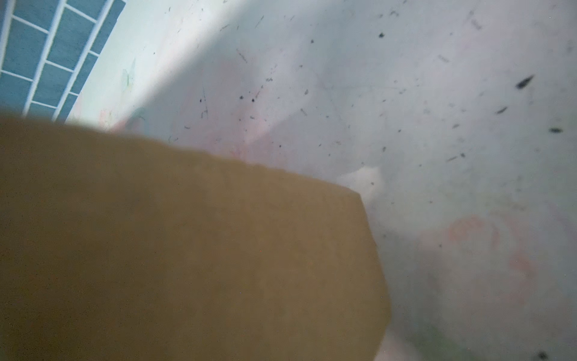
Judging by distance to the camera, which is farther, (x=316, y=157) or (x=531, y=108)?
(x=316, y=157)

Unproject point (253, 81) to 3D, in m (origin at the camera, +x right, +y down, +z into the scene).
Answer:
(-0.030, -0.074, 0.149)

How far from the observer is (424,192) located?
0.090m

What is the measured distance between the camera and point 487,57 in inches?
3.21

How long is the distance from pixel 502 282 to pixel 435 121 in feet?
0.208

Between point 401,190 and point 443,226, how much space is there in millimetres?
21

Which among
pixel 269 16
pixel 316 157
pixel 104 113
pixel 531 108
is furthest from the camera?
pixel 104 113

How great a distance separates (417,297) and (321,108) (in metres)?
0.100

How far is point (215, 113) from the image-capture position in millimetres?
171

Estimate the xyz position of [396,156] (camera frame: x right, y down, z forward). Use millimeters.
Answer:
(49, -14, 96)

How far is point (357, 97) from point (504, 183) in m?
0.070

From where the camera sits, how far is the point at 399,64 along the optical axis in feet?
0.323

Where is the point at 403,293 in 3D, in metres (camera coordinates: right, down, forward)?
(0.049, 0.044, 0.092)

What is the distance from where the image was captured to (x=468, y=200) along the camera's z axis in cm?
8.2

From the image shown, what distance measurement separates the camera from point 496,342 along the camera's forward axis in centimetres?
7.5

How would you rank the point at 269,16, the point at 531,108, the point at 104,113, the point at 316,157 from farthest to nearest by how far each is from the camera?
the point at 104,113 → the point at 269,16 → the point at 316,157 → the point at 531,108

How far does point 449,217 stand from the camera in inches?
3.34

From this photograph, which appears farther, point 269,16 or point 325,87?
point 269,16

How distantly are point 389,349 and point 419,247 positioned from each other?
46 mm

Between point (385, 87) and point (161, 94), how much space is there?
23.1 cm

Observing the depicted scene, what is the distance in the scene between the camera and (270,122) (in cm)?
13.8

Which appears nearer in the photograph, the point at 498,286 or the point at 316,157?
the point at 498,286

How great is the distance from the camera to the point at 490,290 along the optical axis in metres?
0.077
